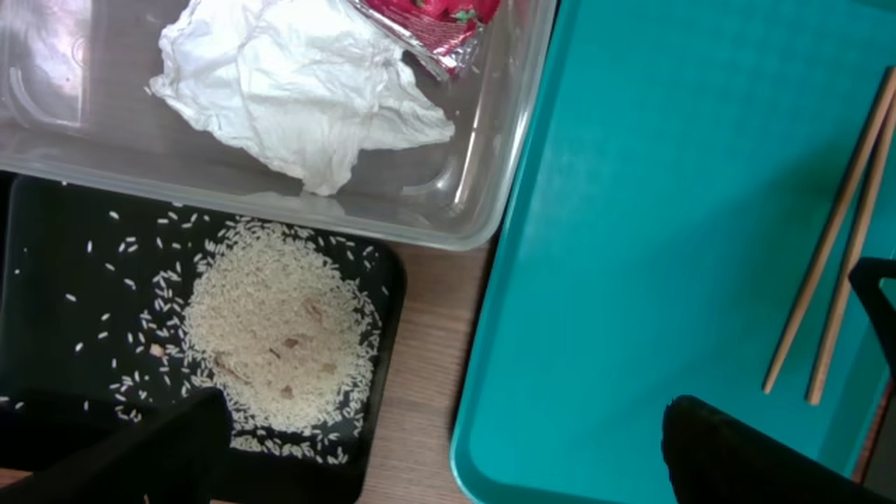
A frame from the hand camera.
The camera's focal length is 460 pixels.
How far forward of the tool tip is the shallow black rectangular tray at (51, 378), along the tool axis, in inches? About 7 in
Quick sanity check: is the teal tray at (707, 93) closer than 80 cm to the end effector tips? Yes
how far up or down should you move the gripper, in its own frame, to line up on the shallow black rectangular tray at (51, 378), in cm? Down 14 cm
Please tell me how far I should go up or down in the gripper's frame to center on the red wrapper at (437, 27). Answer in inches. Up 3 in
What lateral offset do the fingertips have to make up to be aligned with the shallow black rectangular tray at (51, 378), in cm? Left 27 cm
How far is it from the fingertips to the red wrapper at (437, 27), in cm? About 23 cm
